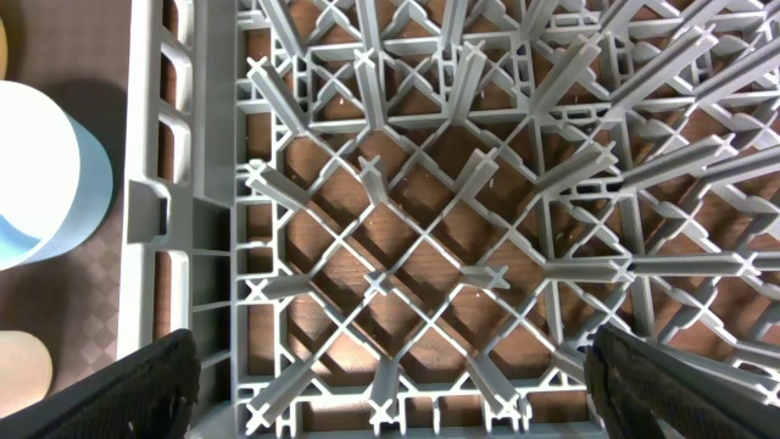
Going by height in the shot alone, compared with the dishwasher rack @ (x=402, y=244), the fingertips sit lower.
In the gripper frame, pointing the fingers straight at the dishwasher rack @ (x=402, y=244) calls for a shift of 0.4 inches to the right and 2.0 inches down.
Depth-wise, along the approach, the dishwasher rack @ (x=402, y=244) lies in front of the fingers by 6.1 inches.
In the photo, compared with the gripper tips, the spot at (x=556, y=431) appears lower.
